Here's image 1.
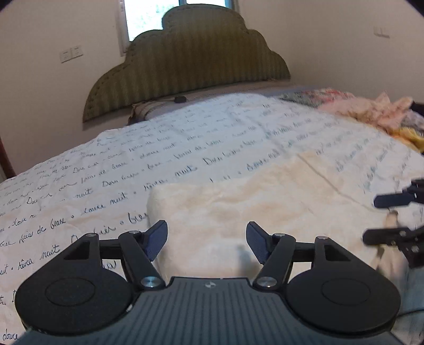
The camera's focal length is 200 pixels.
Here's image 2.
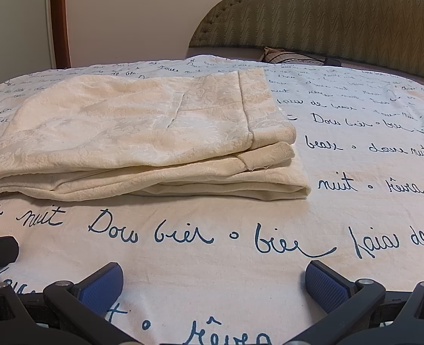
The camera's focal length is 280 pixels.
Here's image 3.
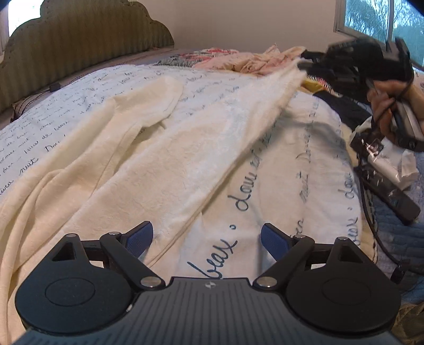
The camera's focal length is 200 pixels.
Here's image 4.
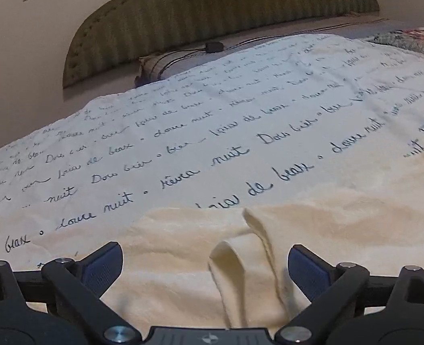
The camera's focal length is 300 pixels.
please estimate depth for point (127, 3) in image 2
128.8 centimeters

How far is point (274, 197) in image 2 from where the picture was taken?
19.2 centimeters

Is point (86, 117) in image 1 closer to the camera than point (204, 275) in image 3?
no

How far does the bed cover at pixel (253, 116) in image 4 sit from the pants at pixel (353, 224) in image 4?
23.7 centimeters

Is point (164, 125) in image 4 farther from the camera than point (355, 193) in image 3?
yes

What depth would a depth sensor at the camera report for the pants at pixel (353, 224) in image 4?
19.1 centimeters

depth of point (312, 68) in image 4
51.3 centimeters

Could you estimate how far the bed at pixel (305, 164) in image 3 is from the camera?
19.9 centimeters

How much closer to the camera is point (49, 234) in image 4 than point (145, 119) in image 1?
72.5 centimeters

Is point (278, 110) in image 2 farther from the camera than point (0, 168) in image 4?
no

